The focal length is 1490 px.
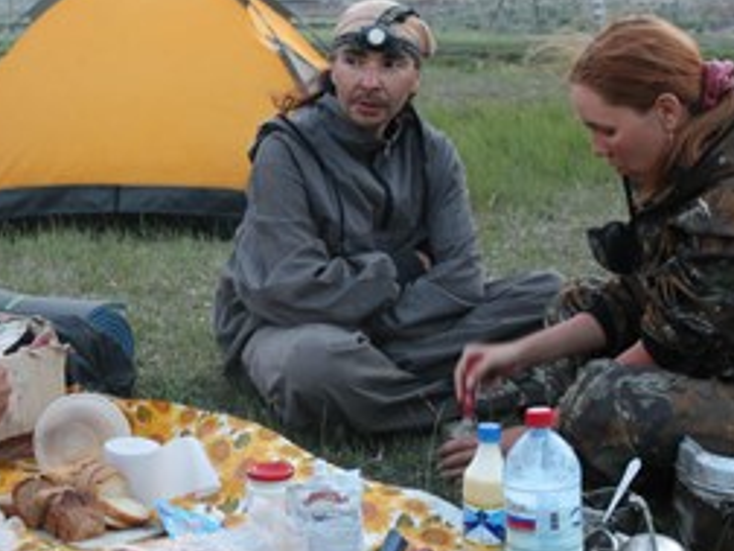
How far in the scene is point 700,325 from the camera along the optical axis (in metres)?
3.60

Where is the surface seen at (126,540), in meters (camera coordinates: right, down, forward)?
(-0.59, 0.64, 3.64)

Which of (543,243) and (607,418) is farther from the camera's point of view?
(543,243)

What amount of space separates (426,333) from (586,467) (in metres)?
0.97

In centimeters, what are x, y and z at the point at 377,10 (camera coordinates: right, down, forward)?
(3, -81, 453)

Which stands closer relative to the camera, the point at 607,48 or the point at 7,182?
the point at 607,48

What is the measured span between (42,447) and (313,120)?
131 centimetres

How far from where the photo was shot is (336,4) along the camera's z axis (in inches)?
2070

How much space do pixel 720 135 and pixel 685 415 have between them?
2.20 ft

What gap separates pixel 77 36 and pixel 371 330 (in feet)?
12.3

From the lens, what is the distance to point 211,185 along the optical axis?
7536 mm

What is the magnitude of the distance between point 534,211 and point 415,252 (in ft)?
12.3

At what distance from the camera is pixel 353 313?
448 centimetres

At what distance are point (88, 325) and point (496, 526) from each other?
187 cm

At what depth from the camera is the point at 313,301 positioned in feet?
14.7

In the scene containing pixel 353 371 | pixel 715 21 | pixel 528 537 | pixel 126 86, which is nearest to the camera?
pixel 528 537

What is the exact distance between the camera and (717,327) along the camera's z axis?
3.59m

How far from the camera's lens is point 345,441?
14.6 feet

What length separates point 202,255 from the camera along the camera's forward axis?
283 inches

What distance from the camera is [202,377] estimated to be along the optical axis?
5170mm

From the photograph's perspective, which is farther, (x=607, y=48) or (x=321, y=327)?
(x=321, y=327)

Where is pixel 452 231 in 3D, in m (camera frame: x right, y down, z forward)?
(0.27, -0.14, 4.82)

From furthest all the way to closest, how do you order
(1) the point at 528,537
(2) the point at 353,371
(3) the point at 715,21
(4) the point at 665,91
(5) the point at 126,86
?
(3) the point at 715,21, (5) the point at 126,86, (2) the point at 353,371, (4) the point at 665,91, (1) the point at 528,537
